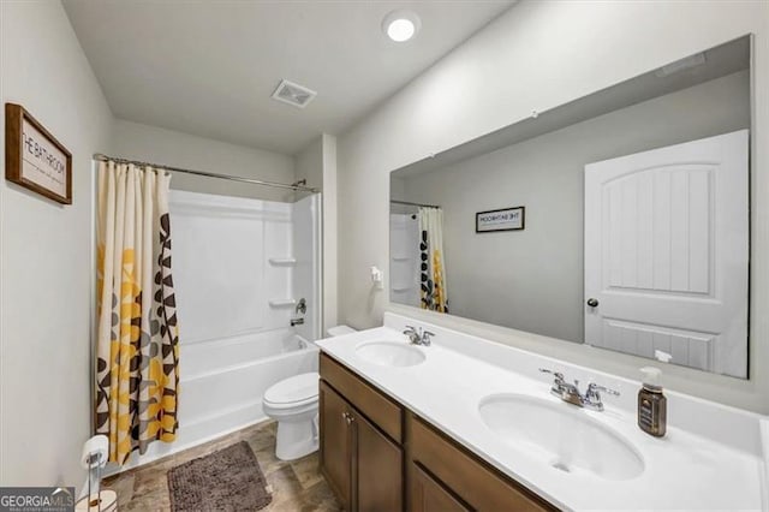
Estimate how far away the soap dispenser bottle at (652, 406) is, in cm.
79.2
